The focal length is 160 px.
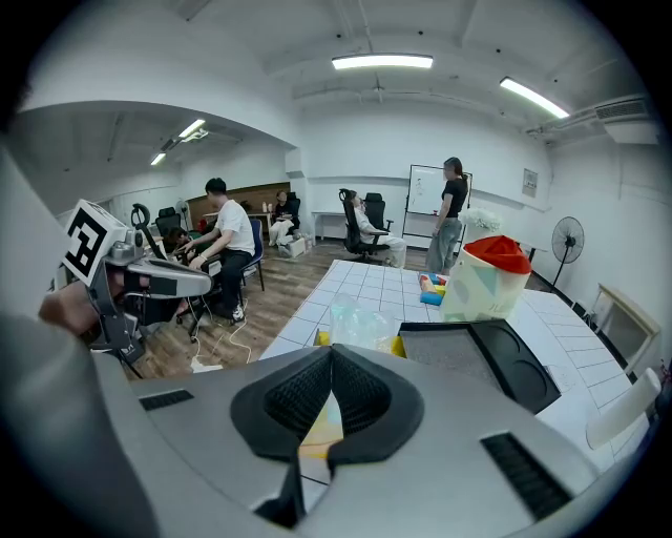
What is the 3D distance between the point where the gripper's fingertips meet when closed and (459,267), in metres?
0.37

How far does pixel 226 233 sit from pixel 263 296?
2.775 ft

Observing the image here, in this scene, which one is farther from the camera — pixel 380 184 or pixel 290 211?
pixel 290 211

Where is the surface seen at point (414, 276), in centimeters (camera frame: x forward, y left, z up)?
(58.1, -31.5, -4.1)

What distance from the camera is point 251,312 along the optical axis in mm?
1473

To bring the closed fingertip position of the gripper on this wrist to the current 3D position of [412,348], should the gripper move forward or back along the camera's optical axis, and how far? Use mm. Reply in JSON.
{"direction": "forward", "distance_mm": 122}

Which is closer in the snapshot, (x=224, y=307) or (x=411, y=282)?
(x=411, y=282)

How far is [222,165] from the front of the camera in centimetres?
367.9

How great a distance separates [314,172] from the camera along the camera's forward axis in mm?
3241

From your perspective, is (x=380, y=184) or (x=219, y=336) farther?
(x=380, y=184)

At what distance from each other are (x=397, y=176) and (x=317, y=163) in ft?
5.67

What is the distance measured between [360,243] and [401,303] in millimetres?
1693

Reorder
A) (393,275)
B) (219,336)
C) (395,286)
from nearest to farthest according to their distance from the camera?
(395,286) → (393,275) → (219,336)

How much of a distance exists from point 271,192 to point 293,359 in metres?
4.32

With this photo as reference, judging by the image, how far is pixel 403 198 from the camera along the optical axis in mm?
2893

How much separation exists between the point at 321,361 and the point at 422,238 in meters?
3.49

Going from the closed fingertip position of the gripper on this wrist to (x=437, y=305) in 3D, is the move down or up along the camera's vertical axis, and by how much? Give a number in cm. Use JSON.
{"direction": "down", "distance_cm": 6.3}

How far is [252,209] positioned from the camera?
393.8cm

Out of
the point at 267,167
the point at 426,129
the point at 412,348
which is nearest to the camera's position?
the point at 412,348

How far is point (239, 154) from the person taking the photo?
11.236 ft

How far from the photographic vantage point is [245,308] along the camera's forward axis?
4.985 feet

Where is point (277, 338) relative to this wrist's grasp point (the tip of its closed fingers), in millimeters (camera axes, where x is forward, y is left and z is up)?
(210, 115, -104)

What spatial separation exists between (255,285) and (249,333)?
0.85m

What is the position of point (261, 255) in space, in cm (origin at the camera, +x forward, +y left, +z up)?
(166.9, 79.7, 11.8)

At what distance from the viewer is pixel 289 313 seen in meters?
1.49

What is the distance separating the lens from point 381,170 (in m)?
2.81

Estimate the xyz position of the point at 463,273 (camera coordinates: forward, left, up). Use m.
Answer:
(0.299, -0.293, -0.016)
